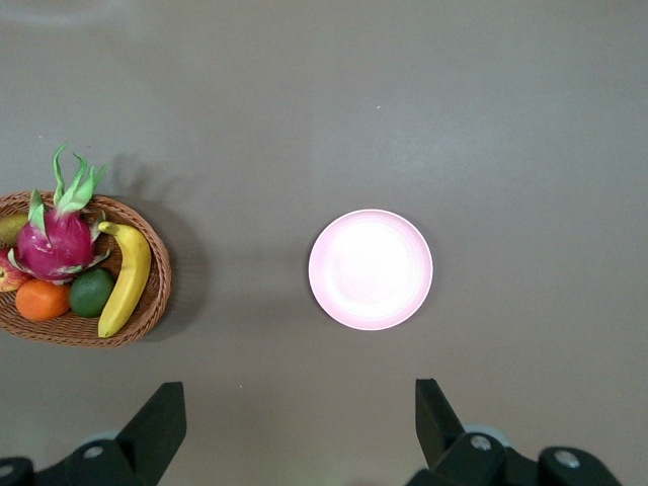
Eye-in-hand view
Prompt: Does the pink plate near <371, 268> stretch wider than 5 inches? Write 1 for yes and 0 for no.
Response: 1

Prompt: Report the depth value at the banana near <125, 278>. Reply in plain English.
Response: The distance between the lens and the banana near <125, 278> is 61 centimetres.

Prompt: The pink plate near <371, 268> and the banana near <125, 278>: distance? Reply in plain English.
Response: The vector from the pink plate near <371, 268> to the banana near <125, 278> has a length of 39 centimetres.

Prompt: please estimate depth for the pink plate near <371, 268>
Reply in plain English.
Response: The camera is separated from the pink plate near <371, 268> by 63 centimetres.

